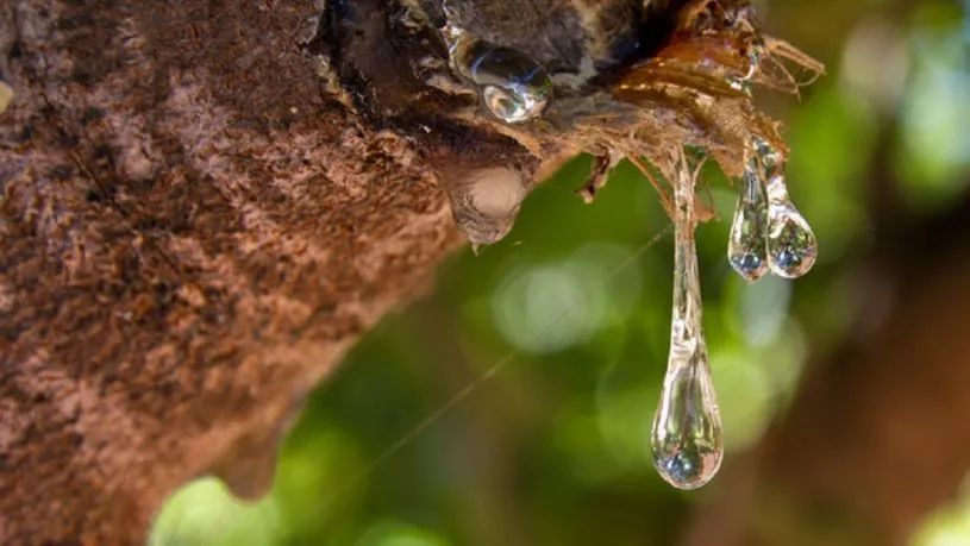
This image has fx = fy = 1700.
<question>Tell me how far into the scene the surface at (181, 270) sits, measured from the camera. Answer in a sentence.</question>
<answer>Along the camera's viewing axis, the surface at (181, 270) is 0.115m out.</answer>
<question>Tell me how far into the scene the sticky resin strand @ (687, 369) sits, measured from the camera. Answer in a sentence.</question>
<answer>Along the camera's viewing axis, the sticky resin strand @ (687, 369) is 0.130m out.</answer>
<question>Tell me how far into the scene the surface at (20, 372) sits, measured from the camera. Answer in a sentence.</question>
<answer>Along the camera's viewing axis, the surface at (20, 372) is 0.113m out.</answer>
<question>Tell me how far into the scene the surface at (83, 309) sits, measured from the camera. Answer in a sentence.</question>
<answer>Along the camera's viewing axis, the surface at (83, 309) is 0.113m out.</answer>
<question>Tell me how far into the scene the surface at (238, 86) sits, measured from the camera. Answer in a sentence.</question>
<answer>Along the camera's viewing axis, the surface at (238, 86) is 0.106m out.</answer>
<question>Between the surface at (181, 270) and the sticky resin strand @ (687, 369), how far is it? Answer in a sentence.</question>
<answer>As the crow flies, the sticky resin strand @ (687, 369) to the surface at (181, 270) is 0.040m.</answer>
<question>Can you measure the surface at (238, 86) to the surface at (83, 309)? Answer in a sentence.</question>
<answer>Taking depth into account, the surface at (238, 86) and the surface at (83, 309) are 0.019m apart.</answer>
